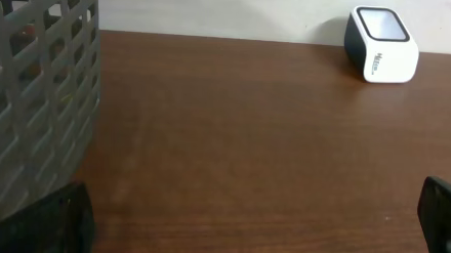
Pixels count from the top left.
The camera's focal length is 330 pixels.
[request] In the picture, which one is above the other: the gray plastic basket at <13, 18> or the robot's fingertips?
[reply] the gray plastic basket at <13, 18>
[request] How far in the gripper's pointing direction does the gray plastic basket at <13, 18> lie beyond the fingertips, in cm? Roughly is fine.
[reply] 10 cm
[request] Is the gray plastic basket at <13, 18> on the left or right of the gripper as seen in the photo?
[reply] left
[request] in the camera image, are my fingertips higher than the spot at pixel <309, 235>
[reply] yes
